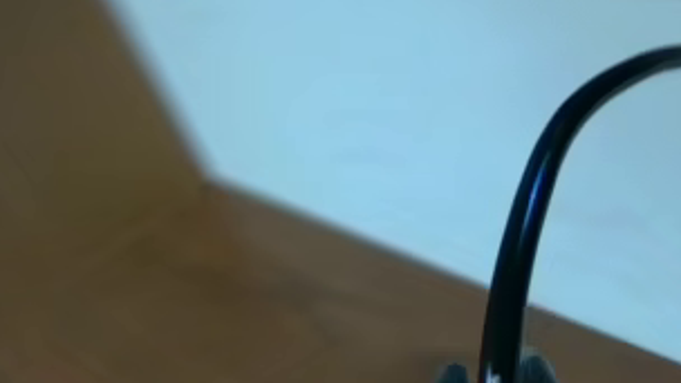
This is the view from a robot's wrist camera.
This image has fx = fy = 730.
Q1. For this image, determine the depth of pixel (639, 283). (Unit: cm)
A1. roughly 56.0 cm

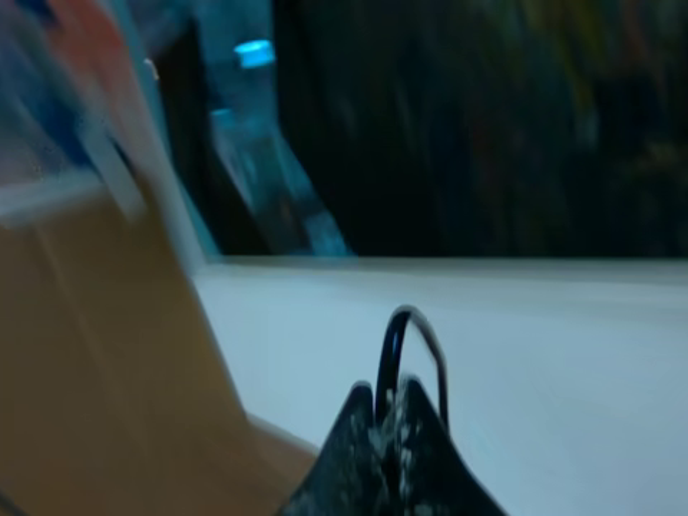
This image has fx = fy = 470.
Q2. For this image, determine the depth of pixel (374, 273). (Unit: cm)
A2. roughly 60.8 cm

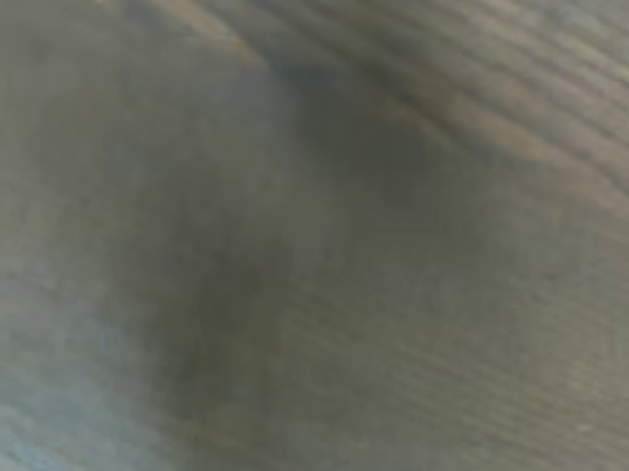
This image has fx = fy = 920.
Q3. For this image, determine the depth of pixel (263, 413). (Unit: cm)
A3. roughly 30.5 cm

